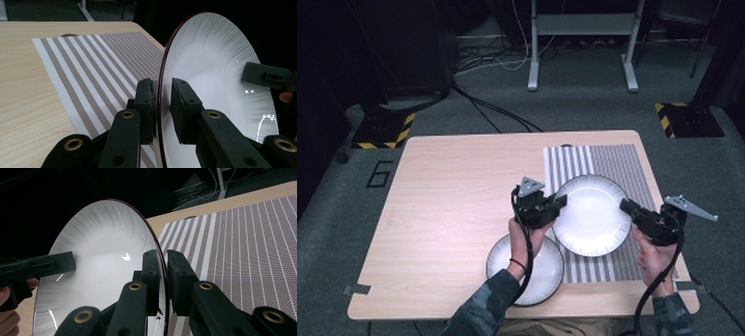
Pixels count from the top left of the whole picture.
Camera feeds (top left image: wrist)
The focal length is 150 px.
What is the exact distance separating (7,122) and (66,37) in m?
0.228

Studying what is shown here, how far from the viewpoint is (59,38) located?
1.136 ft

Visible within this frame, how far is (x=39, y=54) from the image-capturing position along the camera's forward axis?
0.962 feet

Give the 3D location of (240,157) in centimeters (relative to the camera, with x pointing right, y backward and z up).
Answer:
(2.9, -4.7, -2.3)

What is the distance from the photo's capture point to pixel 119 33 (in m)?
0.452

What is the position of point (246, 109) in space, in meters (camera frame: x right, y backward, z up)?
(0.120, -0.185, -0.031)

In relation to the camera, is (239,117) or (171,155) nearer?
(171,155)

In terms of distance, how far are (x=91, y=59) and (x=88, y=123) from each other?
15.9 cm

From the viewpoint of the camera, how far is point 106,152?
0.166 feet

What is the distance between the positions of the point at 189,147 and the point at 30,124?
0.210 meters

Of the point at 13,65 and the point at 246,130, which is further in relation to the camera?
the point at 13,65

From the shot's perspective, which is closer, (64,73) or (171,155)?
(171,155)

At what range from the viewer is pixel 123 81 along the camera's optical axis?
317mm

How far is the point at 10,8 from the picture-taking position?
4.480 ft

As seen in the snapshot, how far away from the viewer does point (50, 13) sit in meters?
1.532

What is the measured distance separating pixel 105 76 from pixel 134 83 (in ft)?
0.203

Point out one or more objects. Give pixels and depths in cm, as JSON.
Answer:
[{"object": "placemat", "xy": [91, 66], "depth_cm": 31.6}, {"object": "plate", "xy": [218, 86], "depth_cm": 17.8}]

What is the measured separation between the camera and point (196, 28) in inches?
5.57
